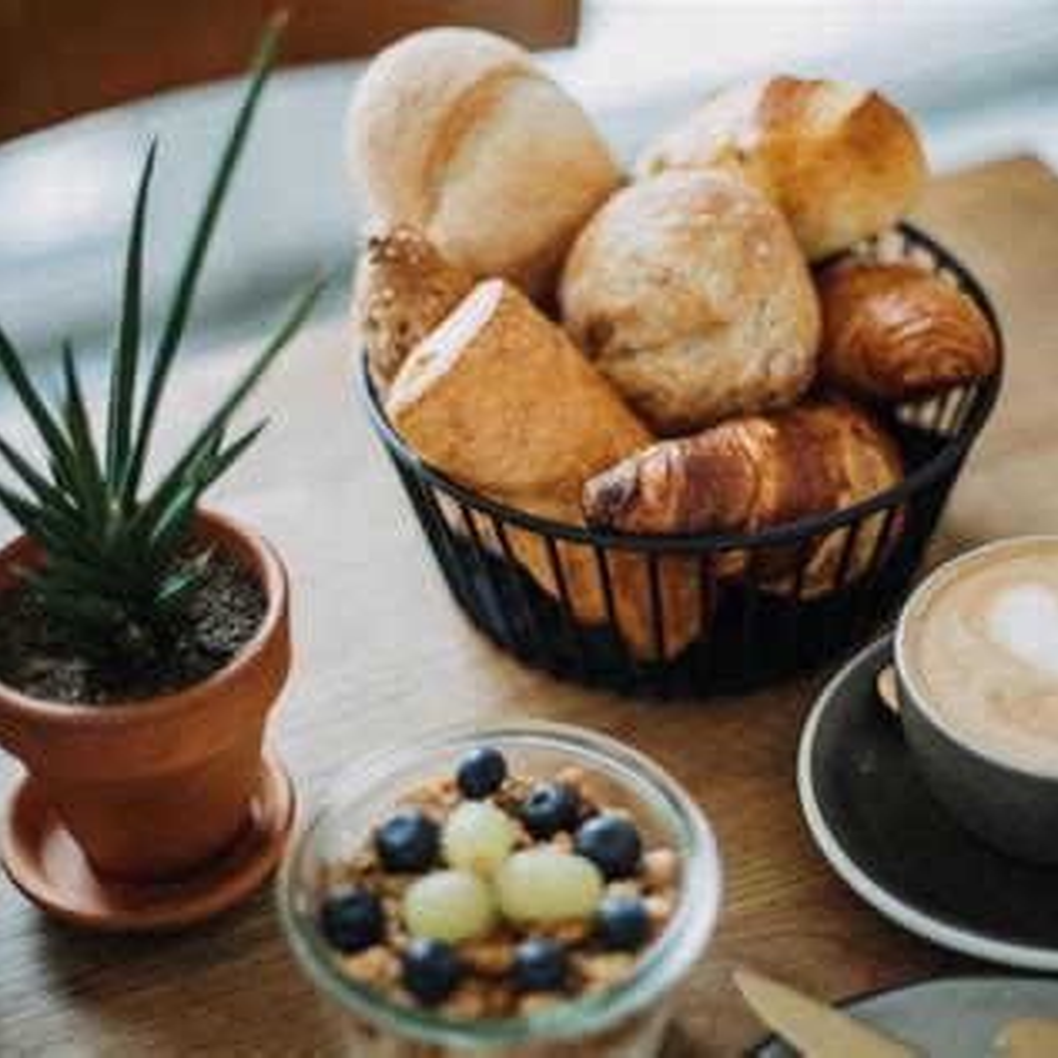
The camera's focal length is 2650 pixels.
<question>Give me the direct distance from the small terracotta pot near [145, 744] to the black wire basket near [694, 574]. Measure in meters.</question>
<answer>The straight-line distance between the small terracotta pot near [145, 744] and the black wire basket near [694, 574] is 0.207 meters.</answer>
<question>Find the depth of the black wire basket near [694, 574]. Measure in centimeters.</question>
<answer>Measured from the camera, the black wire basket near [694, 574] is 90.0 centimeters away.</answer>
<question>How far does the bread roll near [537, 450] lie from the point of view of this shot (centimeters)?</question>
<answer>The distance from the camera to the bread roll near [537, 450] is 88.2 centimeters.</answer>
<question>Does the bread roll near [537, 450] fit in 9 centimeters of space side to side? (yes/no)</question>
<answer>yes</answer>
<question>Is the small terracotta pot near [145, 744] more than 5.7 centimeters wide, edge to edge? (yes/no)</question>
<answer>yes</answer>
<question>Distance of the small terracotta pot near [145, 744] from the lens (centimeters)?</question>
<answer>The small terracotta pot near [145, 744] is at a depth of 78.6 centimeters.</answer>
